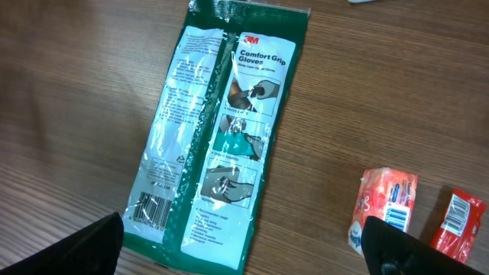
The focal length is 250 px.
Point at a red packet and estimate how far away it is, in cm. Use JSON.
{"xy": [386, 198], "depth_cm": 19.0}
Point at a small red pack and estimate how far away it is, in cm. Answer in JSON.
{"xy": [454, 239], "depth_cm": 21.1}
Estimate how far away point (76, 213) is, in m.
0.281
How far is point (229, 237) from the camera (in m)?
0.239
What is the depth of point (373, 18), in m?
0.264
